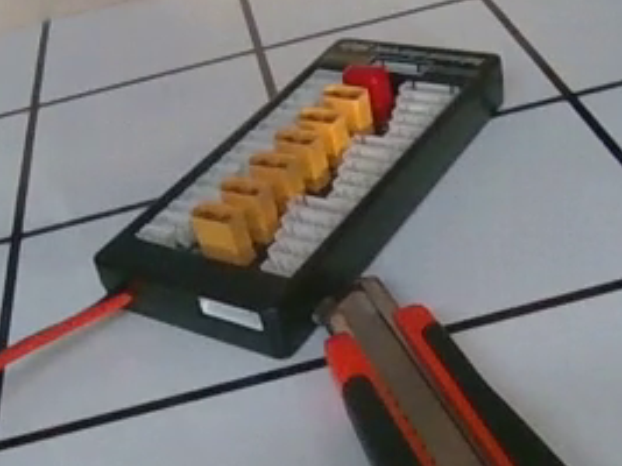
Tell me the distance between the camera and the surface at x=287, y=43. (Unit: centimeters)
~40.8 centimeters.

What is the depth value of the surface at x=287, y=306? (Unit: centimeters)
~24.2 centimeters.

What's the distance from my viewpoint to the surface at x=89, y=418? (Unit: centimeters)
~24.3 centimeters.

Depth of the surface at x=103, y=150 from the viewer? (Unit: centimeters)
~36.1 centimeters.

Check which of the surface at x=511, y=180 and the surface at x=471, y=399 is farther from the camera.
The surface at x=511, y=180.

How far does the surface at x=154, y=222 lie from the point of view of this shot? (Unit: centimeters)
~28.0 centimeters.

